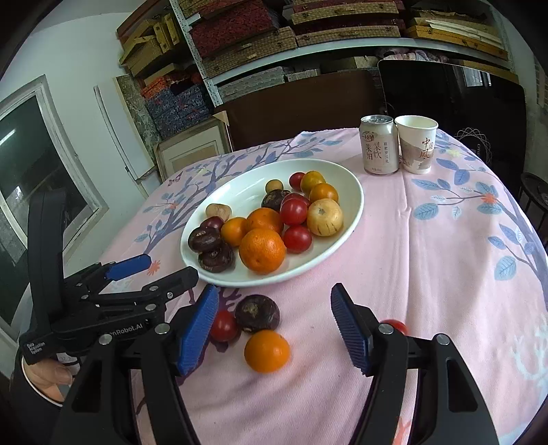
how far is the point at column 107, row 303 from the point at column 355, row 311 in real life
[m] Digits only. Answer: 0.150
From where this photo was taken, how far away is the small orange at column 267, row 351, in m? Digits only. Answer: 0.141
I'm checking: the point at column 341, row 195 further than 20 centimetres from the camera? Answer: Yes
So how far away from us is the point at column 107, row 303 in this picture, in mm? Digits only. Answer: 103
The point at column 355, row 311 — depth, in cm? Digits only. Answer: 8.8
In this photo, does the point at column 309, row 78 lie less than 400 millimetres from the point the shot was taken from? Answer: No
